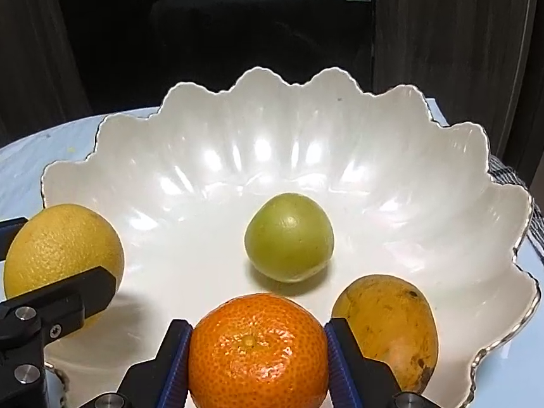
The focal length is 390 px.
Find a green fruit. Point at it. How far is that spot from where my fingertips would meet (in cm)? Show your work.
Where the fingertips would meet: pixel (261, 333), depth ~ 12.9 cm
Green fruit: pixel (289, 238), depth ~ 19.7 cm
Ahead = object depth - fingertip depth = 19.7 - 12.9 = 6.8 cm
Right of the fingertips ~ 1.5 cm
Down from the fingertips ~ -3.0 cm
Distance = sqrt(ahead**2 + right**2 + down**2) = sqrt(6.8**2 + 1.5**2 + (-3.0)**2) = 7.6 cm
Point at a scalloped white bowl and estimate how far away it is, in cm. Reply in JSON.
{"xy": [408, 195], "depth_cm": 25.0}
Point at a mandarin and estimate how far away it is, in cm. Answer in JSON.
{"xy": [257, 352], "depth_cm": 9.9}
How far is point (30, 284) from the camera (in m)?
0.14
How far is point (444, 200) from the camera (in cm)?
22.4
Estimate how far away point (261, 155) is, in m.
0.30
